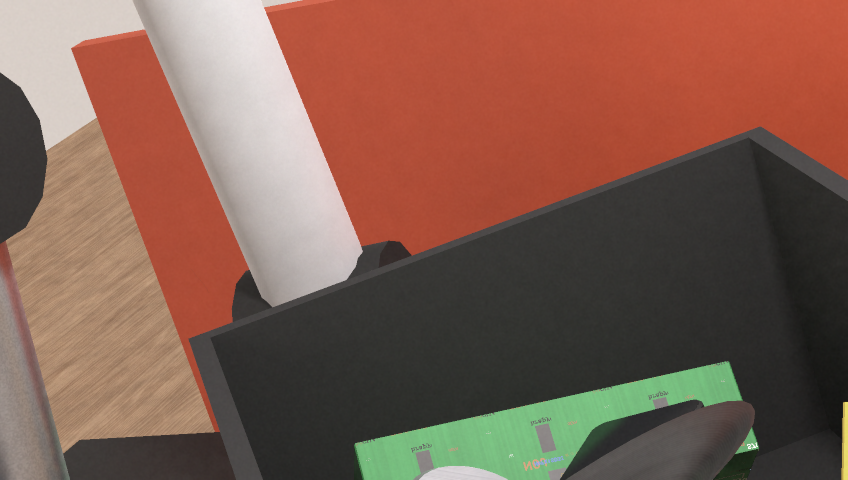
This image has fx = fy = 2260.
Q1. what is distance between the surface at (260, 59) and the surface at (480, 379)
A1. 0.27 m

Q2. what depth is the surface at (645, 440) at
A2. 1.20 m

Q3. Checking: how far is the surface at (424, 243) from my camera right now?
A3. 1.94 m

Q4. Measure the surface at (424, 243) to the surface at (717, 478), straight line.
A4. 0.63 m

